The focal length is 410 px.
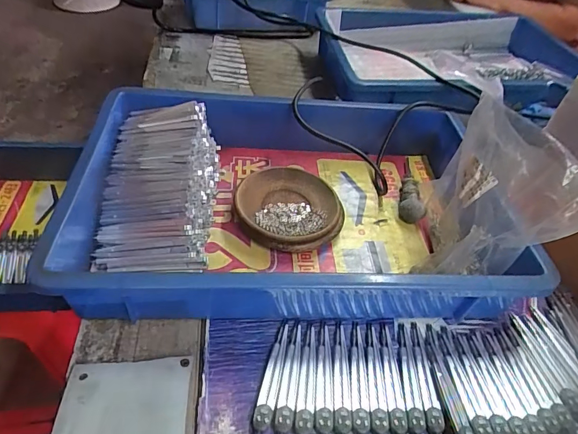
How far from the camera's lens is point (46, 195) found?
681 mm

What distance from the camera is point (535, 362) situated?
373mm

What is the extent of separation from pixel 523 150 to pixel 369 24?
489mm

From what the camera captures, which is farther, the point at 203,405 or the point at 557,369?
the point at 557,369

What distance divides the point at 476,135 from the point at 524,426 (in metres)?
0.263

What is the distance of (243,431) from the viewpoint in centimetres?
31.8

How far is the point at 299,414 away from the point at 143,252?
0.198m

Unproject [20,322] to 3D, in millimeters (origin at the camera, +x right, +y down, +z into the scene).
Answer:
(-367, 144, 564)

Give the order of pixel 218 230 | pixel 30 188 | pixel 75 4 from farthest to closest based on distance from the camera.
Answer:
pixel 75 4
pixel 30 188
pixel 218 230

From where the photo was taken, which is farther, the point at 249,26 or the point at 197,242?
the point at 249,26

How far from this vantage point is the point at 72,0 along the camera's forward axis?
6.489 ft

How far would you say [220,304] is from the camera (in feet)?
1.145

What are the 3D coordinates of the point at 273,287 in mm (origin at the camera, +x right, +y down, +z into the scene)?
(-12, 55, 324)

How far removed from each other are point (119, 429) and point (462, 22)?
84.0 centimetres

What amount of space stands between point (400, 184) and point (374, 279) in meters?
0.236

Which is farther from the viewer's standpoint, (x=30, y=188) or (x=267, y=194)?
(x=30, y=188)

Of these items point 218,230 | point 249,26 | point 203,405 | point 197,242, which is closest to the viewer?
point 203,405

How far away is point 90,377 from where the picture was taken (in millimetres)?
324

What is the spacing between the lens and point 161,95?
48.6 cm

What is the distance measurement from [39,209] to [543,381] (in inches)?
27.77

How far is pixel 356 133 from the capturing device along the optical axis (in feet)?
1.918

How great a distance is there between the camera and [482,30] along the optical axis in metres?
0.790

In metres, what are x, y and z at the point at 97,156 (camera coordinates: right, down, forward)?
(-0.194, -0.062, 0.419)
